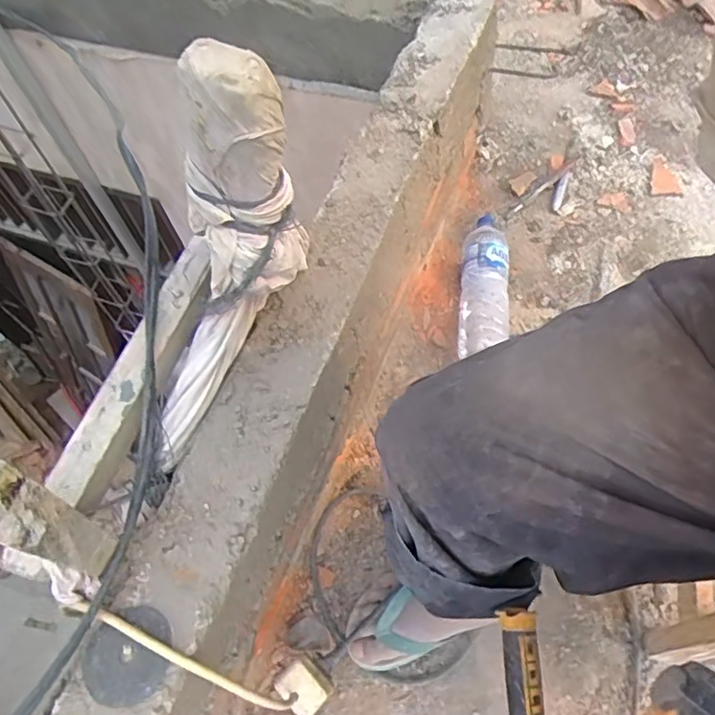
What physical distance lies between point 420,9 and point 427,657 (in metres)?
1.031

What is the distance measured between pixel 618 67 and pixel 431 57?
0.713 metres

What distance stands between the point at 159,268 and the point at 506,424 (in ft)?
6.309

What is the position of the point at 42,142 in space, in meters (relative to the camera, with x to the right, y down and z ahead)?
(-0.850, -0.581, 1.551)

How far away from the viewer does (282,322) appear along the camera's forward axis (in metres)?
0.695

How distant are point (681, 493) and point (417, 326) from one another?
0.729 meters

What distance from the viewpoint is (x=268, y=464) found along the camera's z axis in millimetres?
607

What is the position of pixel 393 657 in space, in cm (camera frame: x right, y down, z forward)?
(4.8, 40.3, 77.1)

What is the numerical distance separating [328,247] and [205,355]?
229 mm

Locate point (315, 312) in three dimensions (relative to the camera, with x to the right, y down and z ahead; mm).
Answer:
(-51, -54, 696)

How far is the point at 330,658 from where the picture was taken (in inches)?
28.86

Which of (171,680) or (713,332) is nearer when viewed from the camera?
(713,332)

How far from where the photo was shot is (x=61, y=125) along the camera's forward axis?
152.3cm

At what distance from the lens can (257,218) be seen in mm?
551

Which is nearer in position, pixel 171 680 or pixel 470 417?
pixel 470 417

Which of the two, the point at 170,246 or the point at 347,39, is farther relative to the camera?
the point at 170,246

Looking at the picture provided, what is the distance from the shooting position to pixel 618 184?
1201 millimetres

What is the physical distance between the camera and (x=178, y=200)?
170.7 cm

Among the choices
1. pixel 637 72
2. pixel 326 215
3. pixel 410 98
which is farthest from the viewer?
pixel 637 72

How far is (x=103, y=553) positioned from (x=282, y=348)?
0.921 ft

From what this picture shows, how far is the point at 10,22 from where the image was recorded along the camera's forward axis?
1325 millimetres

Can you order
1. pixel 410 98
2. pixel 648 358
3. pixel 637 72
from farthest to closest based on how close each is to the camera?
pixel 637 72 → pixel 410 98 → pixel 648 358

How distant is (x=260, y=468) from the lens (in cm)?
60.7
